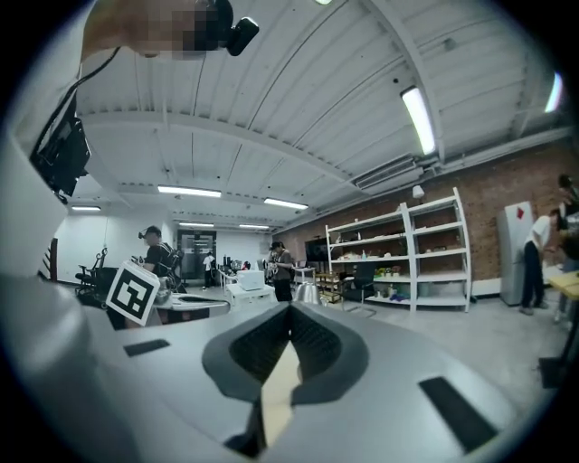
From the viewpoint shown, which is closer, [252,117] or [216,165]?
[252,117]

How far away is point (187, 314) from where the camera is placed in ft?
0.520

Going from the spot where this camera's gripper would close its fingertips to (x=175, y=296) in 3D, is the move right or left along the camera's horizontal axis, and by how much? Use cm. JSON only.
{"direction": "left", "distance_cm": 20.9}

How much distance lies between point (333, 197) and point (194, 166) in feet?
11.420

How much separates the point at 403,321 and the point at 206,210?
5653mm

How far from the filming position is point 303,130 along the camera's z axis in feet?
5.280

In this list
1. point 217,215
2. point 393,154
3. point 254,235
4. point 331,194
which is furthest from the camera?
point 254,235

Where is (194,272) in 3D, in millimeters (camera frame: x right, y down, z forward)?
(-4124, 1679, 5033)

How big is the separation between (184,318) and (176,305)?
2.4 cm

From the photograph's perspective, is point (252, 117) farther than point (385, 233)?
No

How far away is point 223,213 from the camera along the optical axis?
455.0 centimetres

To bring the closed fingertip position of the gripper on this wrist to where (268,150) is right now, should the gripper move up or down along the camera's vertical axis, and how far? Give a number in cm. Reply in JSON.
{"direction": "up", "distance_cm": 121.9}

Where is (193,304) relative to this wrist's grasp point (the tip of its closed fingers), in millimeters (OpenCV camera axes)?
(-151, 61, 71)

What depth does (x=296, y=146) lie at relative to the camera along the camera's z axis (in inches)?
75.54

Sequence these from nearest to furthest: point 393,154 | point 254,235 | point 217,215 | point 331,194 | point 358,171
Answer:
point 393,154 < point 358,171 < point 331,194 < point 217,215 < point 254,235

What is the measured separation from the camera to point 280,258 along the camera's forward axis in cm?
251.4

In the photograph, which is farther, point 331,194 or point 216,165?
point 331,194

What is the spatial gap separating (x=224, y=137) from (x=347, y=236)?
358.1 centimetres

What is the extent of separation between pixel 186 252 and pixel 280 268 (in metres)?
4.805

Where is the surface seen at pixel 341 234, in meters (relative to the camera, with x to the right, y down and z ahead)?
(1.490, 0.031, 3.867)

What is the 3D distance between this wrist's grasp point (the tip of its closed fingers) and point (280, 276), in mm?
2460

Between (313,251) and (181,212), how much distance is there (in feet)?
15.569

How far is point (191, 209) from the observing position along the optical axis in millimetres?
3803

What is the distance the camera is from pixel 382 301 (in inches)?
90.70

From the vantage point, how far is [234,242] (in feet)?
16.982

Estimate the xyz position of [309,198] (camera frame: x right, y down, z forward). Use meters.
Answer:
(0.559, -1.038, 3.917)

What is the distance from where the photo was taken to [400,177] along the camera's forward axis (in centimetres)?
221.2
